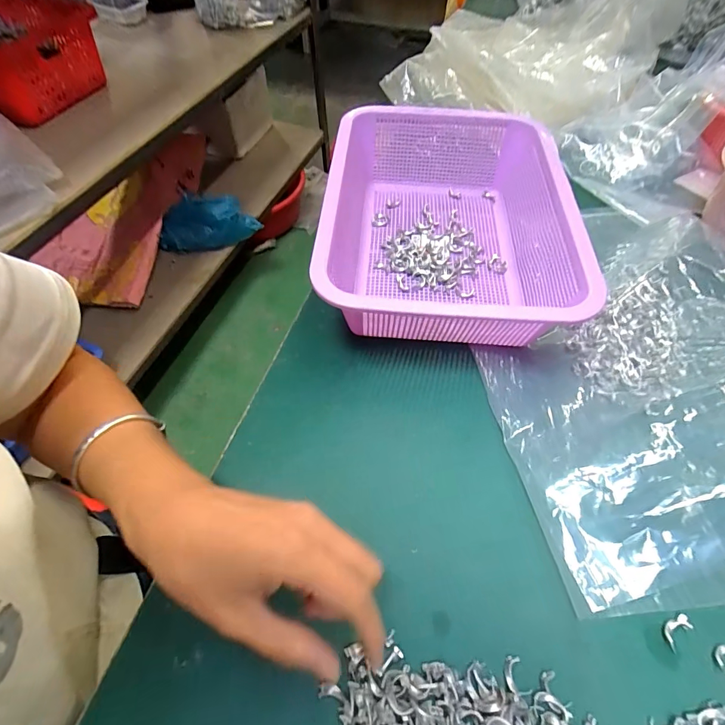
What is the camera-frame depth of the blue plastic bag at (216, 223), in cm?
114.4
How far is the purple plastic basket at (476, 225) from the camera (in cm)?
39.2
